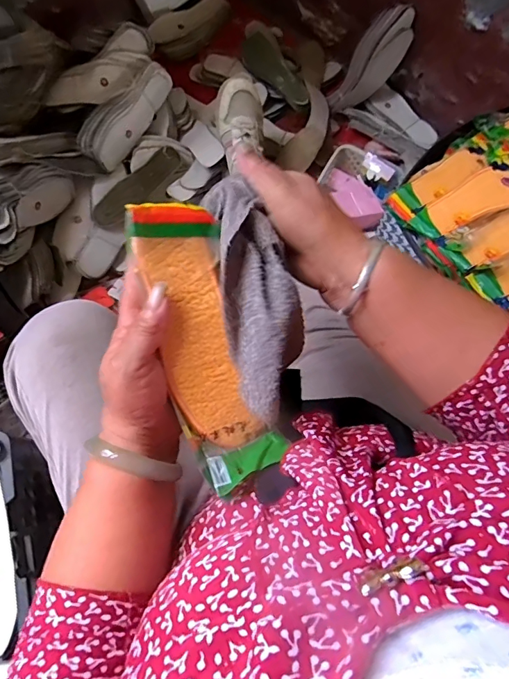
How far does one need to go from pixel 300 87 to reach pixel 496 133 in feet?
1.565

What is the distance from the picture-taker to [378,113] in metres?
1.078

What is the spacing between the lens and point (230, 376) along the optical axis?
32.7 centimetres

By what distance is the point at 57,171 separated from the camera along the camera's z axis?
826 mm

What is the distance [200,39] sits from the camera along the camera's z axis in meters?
1.104

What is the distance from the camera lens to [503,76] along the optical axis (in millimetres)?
913

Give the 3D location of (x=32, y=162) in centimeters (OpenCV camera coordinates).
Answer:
(-40.7, -32.4, 79.2)

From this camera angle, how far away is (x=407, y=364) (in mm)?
341

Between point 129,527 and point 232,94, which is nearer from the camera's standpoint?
point 129,527

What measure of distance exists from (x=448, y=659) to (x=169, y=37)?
1294mm

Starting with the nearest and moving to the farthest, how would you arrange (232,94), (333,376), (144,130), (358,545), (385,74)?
1. (358,545)
2. (333,376)
3. (232,94)
4. (144,130)
5. (385,74)

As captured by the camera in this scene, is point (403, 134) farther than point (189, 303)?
Yes

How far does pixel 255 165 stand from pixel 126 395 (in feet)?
0.611

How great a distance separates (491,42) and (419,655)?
42.57 inches

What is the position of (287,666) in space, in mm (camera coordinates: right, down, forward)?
(13, 131, 180)

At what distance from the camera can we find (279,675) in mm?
178

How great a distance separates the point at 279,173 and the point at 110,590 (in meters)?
0.303

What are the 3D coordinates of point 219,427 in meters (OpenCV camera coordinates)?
(-0.027, 0.065, 0.327)

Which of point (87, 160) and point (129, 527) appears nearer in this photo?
point (129, 527)

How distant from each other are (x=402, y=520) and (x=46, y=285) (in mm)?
771

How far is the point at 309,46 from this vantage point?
1183mm

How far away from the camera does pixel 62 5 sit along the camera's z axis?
988mm

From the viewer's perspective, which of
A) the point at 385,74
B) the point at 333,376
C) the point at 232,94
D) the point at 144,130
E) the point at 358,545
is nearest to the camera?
the point at 358,545
